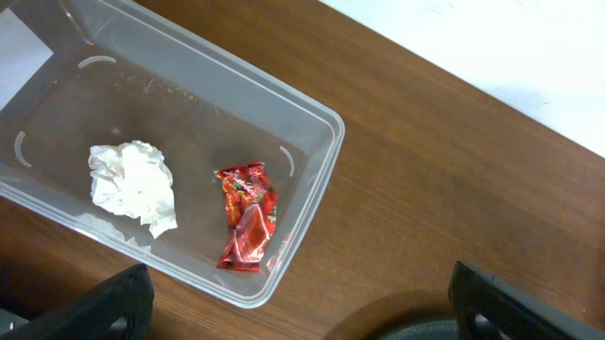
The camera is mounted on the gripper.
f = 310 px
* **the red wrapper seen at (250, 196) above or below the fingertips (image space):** above
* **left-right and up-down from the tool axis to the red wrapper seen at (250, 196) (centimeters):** left 5.5 / down 9.3
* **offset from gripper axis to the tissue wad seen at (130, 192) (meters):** left 0.167 / down 0.076
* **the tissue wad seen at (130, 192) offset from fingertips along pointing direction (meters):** 0.184
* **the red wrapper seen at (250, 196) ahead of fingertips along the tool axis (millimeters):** 205
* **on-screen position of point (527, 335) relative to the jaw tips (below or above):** below
